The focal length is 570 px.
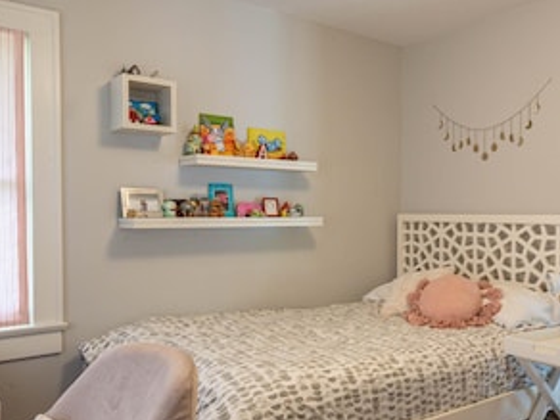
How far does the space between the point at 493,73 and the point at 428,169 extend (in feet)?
2.55

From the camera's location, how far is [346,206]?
3.74m

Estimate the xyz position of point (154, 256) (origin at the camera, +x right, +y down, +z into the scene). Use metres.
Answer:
(-0.62, 0.24, 3.08)

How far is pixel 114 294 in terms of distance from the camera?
9.74ft

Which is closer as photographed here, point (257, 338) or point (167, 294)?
point (257, 338)

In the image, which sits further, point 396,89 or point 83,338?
point 396,89

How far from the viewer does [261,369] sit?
2038 mm

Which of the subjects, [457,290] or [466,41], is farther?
[466,41]

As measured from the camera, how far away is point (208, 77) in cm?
324

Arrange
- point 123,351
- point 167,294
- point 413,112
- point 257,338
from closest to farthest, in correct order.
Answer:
point 123,351, point 257,338, point 167,294, point 413,112

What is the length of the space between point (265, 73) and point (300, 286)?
130cm

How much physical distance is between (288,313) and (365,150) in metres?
1.27

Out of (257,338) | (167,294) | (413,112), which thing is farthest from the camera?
(413,112)

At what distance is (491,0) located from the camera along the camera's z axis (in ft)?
10.1

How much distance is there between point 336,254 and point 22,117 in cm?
189

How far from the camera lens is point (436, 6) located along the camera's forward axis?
10.5ft

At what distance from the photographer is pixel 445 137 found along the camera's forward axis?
3.65 meters

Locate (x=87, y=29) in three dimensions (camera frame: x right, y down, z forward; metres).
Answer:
(-0.88, -0.85, 2.92)

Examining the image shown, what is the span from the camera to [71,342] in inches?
113

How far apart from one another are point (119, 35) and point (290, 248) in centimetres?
147

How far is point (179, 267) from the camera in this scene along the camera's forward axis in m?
3.15

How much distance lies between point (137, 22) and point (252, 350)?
1.76 meters

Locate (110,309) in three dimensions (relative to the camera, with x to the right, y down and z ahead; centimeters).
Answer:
(-80, 49, 296)
